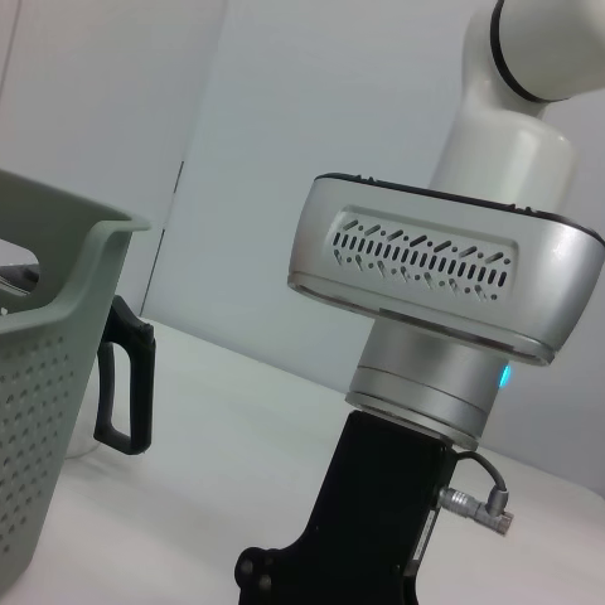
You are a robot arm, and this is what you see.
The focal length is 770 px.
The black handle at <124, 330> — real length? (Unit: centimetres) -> 10 centimetres
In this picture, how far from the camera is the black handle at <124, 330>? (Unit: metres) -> 0.51 metres
